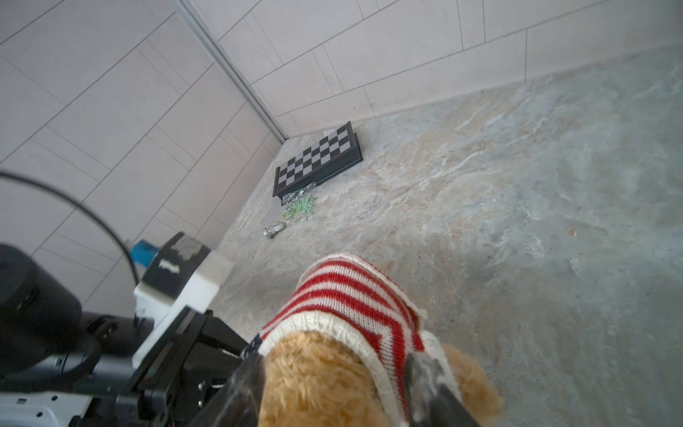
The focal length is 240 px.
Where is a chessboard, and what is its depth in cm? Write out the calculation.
Pixel: (333, 153)
Opposite edges: (273, 187), (357, 139)
Size in the image = sqrt((357 - 273)**2 + (187 - 139)**2) = 97 px
True size ~ 25.4 cm
Distance = focal length * true size / size in the image = 240 * 25.4 / 97 = 62.8 cm
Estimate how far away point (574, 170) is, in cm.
31.9
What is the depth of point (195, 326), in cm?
20.6
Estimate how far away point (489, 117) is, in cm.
44.1
